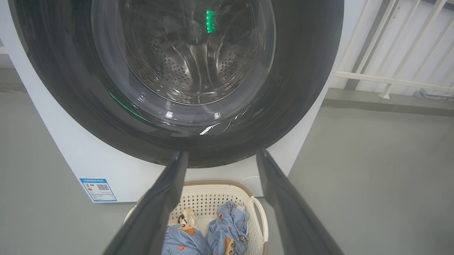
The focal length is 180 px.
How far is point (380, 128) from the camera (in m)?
1.042
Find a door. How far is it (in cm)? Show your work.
Location: (302, 88)
Opposite edges: (43, 83), (324, 83)
Apparent size = 324 − 43 = 281 px
Actual size ≈ 46.3 cm
Distance from the camera = focal length × actual size ÷ apparent size = 180 × 46.3 ÷ 281 = 29.7 cm
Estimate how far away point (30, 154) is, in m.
0.642
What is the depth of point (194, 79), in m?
0.382
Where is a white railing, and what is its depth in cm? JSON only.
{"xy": [389, 81], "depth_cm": 115.8}
